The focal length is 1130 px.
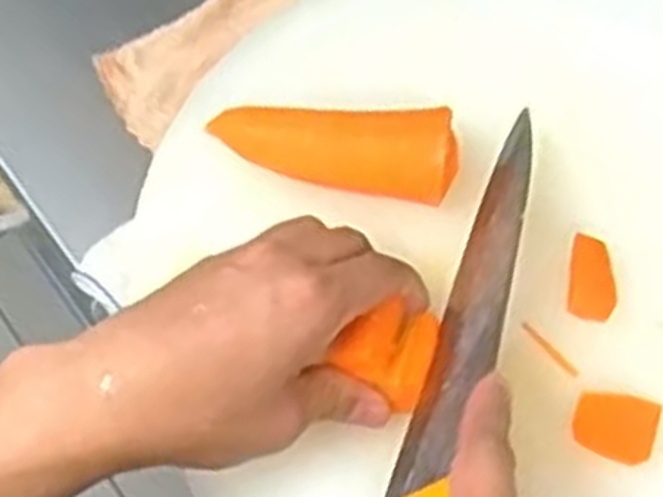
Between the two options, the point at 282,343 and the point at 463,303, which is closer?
the point at 282,343

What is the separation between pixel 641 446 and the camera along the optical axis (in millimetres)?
444

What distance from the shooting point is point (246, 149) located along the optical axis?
0.506 metres

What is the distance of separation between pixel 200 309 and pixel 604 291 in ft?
0.606

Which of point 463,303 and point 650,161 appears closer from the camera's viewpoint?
point 463,303

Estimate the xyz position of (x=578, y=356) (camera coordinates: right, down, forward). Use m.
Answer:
(0.103, 0.045, 0.473)

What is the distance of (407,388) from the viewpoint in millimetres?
441

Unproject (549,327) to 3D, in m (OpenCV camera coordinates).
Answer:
(0.092, 0.033, 0.478)

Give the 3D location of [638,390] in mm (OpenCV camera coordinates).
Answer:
(126, 58, 466)

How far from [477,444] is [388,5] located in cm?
26.5

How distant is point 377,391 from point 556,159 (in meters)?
0.144

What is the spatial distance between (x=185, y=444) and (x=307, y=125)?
16.7 centimetres

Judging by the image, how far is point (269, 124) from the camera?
1.640 feet

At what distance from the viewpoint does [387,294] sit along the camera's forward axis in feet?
1.419

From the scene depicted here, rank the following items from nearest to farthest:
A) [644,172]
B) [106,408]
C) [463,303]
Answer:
[106,408]
[463,303]
[644,172]

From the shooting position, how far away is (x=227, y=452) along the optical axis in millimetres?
402

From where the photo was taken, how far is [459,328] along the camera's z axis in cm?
43.5

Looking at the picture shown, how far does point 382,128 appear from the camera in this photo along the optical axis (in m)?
0.486

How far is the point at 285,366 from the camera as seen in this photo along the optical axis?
396mm

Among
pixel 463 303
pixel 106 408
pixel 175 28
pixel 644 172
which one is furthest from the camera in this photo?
pixel 175 28

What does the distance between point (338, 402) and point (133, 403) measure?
0.092 meters

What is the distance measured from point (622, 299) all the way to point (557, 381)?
4.6 cm

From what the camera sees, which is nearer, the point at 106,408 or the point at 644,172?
the point at 106,408
